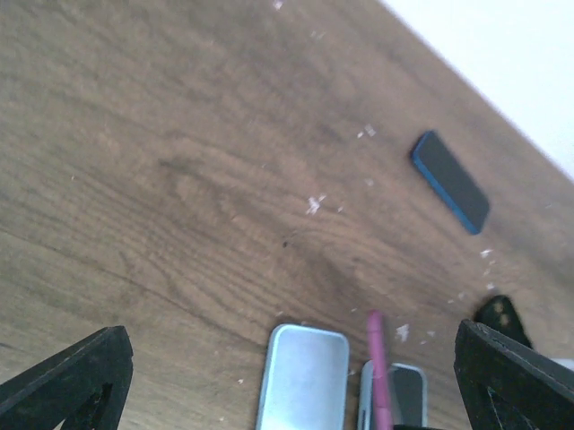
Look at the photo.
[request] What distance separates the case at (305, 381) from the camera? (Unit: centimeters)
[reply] About 30.2 cm
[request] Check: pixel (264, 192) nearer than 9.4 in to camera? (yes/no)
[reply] No
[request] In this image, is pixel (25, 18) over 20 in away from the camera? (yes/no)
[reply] No
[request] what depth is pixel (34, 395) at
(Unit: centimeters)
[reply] About 6.1 cm
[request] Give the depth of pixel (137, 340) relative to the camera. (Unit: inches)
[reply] About 9.8 in
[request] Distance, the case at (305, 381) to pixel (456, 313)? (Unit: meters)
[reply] About 0.219 m
